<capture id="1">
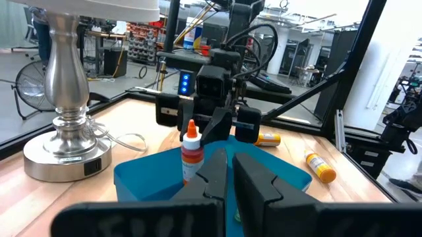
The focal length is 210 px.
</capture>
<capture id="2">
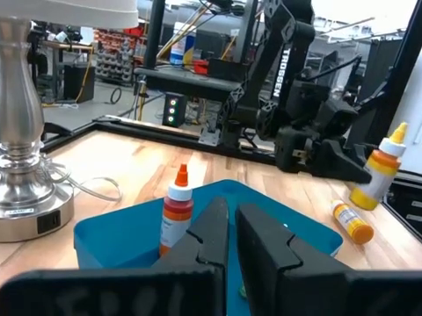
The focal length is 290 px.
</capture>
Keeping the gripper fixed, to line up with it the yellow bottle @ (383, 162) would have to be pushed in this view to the left.
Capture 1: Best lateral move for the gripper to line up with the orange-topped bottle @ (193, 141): left.
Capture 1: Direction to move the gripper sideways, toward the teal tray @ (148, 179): left.
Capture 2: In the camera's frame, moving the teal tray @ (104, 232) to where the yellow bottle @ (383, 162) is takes 34 cm to the right, 8 cm up and 5 cm forward.
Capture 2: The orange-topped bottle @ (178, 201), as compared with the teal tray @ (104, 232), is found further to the right in the image.
